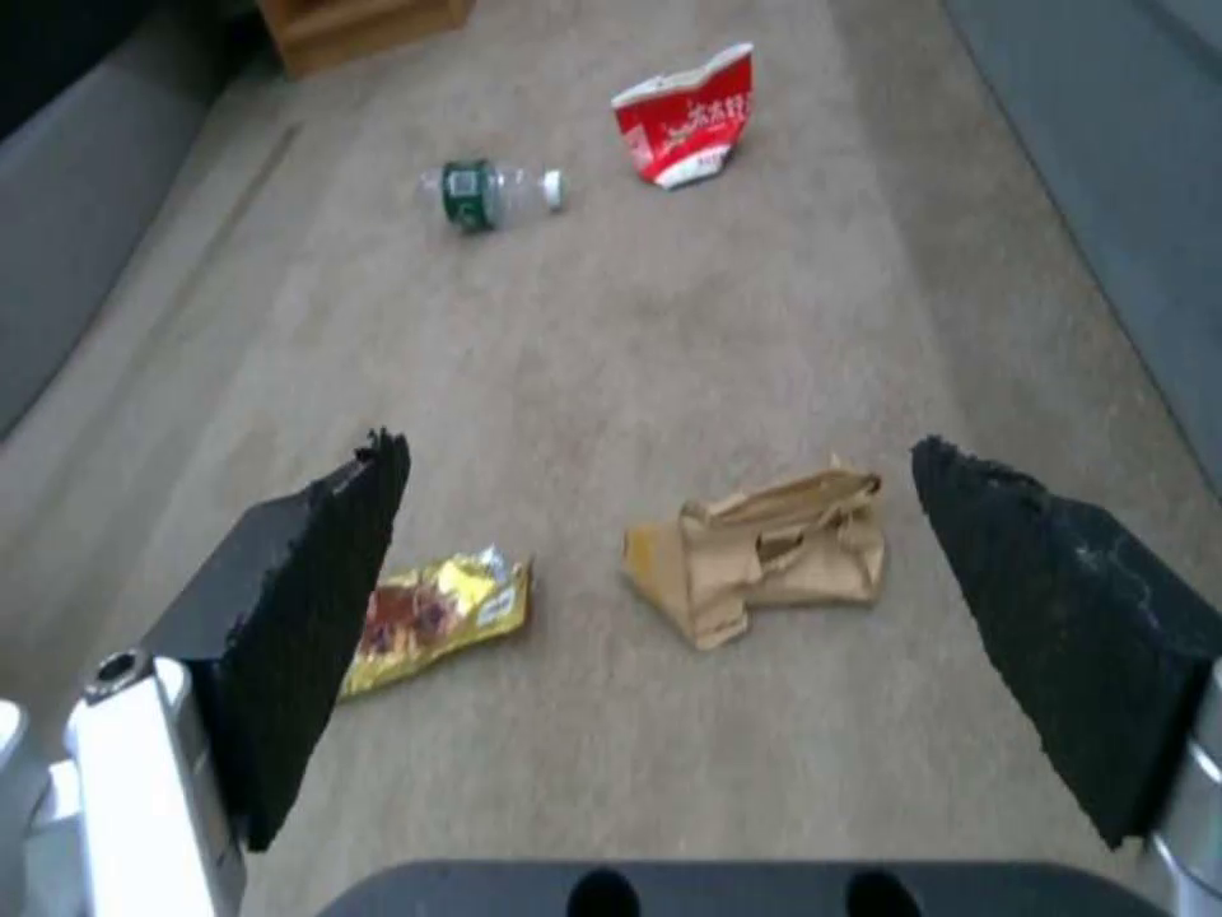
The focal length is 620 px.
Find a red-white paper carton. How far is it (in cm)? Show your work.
Position in the image: (681, 119)
Edge pixels: (629, 147), (751, 99)
Size in pixels = √((751 - 629)² + (147 - 99)²) = 131 px
Actual size ≈ 14.8 cm
Distance from the camera = focal length × actual size / size in pixels = 620 × 14.8 / 131 = 70.0 cm
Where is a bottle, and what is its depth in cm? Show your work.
Position in the image: (481, 195)
Edge pixels: (424, 200), (565, 188)
Size in pixels = √((565 - 424)² + (200 - 188)²) = 142 px
Actual size ≈ 18.0 cm
Distance from the camera = focal length × actual size / size in pixels = 620 × 18.0 / 142 = 78.6 cm
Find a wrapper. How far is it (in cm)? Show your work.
Position in the image: (465, 600)
Edge pixels: (413, 569), (443, 655)
Size in pixels = √((443 - 413)² + (655 - 569)²) = 91 px
Actual size ≈ 6.7 cm
Distance from the camera = focal length × actual size / size in pixels = 620 × 6.7 / 91 = 45.6 cm
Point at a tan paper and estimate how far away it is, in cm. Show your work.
Position in the image: (800, 543)
Edge pixels: (640, 592), (877, 524)
Size in pixels = √((877 - 640)² + (592 - 524)²) = 247 px
Actual size ≈ 16.1 cm
Distance from the camera = focal length × actual size / size in pixels = 620 × 16.1 / 247 = 40.4 cm
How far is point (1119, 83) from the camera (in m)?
0.424
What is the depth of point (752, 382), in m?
0.542
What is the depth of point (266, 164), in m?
1.108
